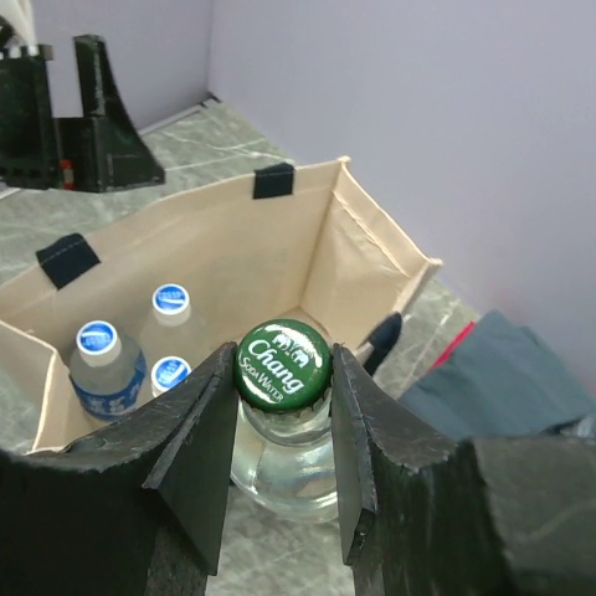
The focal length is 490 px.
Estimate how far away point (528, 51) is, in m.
0.498
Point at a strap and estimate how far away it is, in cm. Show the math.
Position in the image: (70, 257)
Edges: (44, 272), (88, 244)
Size in pixels = √((88 - 44)² + (272 - 244)²) = 52 px
Real size ≈ 3.7 cm
Distance = focal length × real size / size in pixels = 490 × 3.7 / 52 = 34.9 cm
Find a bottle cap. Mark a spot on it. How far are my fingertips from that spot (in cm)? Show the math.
Where the fingertips would meet: pixel (283, 356), depth ≈ 14.9 cm
Bottle cap: pixel (97, 338), depth ≈ 37.5 cm
Ahead = object depth - fingertip depth = 37.5 - 14.9 = 22.6 cm
Right of the fingertips ≈ -15.2 cm
Down from the fingertips ≈ 1.5 cm
Distance = √(ahead² + right² + down²) = √(22.6² + (-15.2)² + 1.5²) = 27.3 cm
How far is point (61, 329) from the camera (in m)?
0.381
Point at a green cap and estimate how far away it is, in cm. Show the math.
Position in the image: (284, 359)
Edges: (237, 366), (330, 366)
Size in pixels = 330 - 237 = 93 px
Real size ≈ 2.5 cm
Distance = focal length × real size / size in pixels = 490 × 2.5 / 93 = 13.2 cm
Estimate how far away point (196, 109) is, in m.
0.866
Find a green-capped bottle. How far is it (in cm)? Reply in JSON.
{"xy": [296, 421], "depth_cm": 8.7}
